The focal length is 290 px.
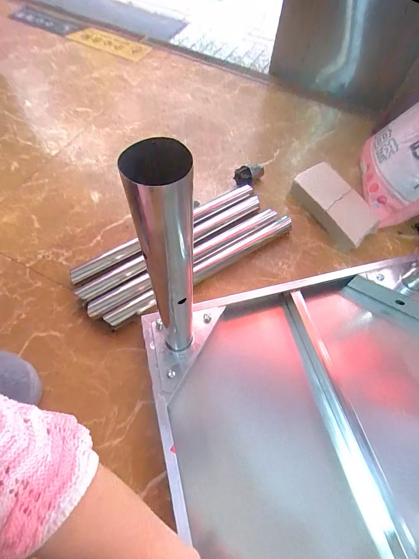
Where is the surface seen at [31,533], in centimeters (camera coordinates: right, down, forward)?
(-11.6, 16.5, 19.0)

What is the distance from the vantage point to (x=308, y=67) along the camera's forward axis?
811 millimetres

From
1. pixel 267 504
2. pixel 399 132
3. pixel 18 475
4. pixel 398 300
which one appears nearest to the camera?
pixel 18 475

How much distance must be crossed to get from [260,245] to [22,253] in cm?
41.9

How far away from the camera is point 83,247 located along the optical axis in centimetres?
52.3

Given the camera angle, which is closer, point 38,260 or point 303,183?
point 38,260

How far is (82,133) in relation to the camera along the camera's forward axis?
678 millimetres

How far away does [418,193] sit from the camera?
532mm

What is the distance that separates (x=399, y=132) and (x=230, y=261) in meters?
0.409

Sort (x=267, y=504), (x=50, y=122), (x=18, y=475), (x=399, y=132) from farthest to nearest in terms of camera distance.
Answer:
1. (x=50, y=122)
2. (x=399, y=132)
3. (x=267, y=504)
4. (x=18, y=475)

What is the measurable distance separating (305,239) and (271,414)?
320mm

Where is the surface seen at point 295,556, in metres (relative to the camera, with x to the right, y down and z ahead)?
(0.108, 0.347, 0.367)

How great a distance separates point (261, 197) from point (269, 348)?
0.322m

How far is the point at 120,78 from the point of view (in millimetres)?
812

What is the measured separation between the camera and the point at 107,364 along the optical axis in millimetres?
442

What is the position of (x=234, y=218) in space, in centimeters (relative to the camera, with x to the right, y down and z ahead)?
(4.7, -11.6, 55.4)

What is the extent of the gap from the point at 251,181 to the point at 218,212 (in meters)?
0.119

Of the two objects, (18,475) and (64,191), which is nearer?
(18,475)

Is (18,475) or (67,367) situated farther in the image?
(67,367)

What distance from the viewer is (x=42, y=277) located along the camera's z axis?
1.622 ft

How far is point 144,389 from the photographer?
1.398 feet

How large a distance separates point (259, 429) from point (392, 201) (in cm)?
47.8

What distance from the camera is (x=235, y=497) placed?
1.385 ft
